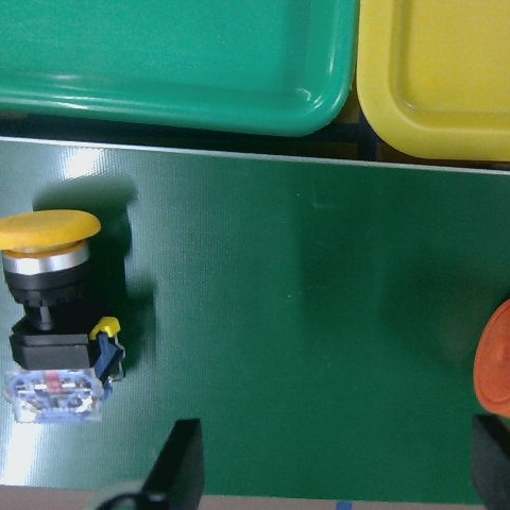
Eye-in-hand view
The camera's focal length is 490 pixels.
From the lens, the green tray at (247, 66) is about 9.7 inches away.
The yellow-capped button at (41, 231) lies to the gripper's left.
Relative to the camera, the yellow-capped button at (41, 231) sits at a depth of 6.5 inches.
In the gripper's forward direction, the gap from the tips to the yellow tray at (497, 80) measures 4.1 inches.
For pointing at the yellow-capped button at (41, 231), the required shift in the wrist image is up.
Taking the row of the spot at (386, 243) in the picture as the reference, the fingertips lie below it.
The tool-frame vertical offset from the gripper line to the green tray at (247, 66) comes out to 5.5 inches up.
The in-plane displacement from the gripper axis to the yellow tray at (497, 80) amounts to 3.5 inches to the right and 5.3 inches up.
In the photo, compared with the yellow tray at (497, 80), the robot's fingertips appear lower.
